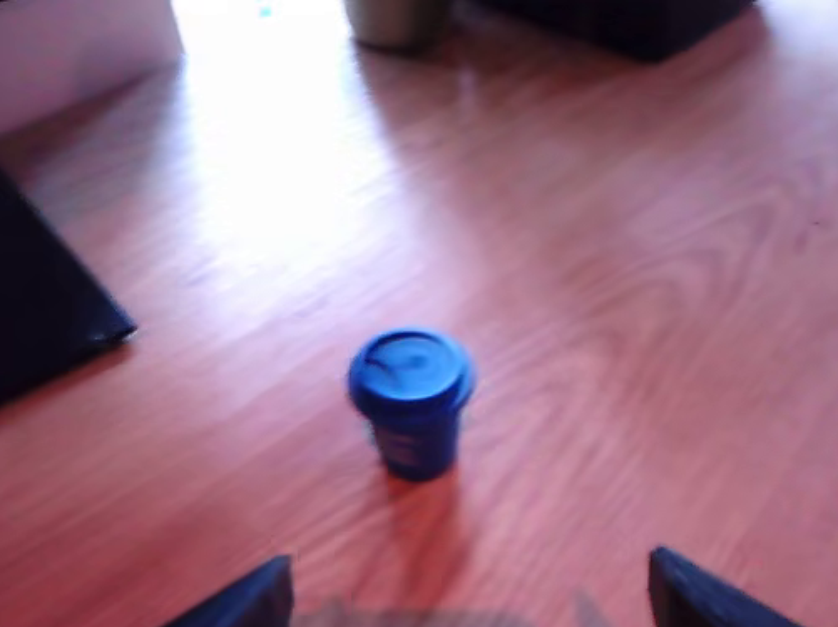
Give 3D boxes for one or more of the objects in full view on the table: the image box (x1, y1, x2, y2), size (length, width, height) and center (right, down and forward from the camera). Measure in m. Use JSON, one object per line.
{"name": "blue cup with lid", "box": [348, 328, 475, 482], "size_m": [0.034, 0.030, 0.042], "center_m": [-0.001, 0.031, 0.225]}

